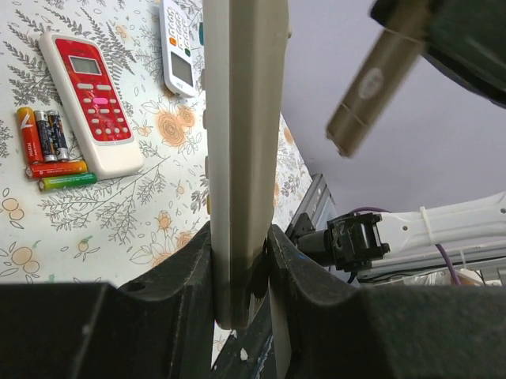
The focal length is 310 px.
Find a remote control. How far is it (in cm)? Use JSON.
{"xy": [74, 59], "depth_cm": 27.0}
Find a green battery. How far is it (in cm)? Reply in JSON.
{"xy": [80, 179], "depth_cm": 24.9}
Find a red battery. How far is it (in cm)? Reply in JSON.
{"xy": [27, 124], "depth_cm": 22.8}
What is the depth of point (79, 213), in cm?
25.0
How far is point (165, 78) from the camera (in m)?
0.374
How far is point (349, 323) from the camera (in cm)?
3.9
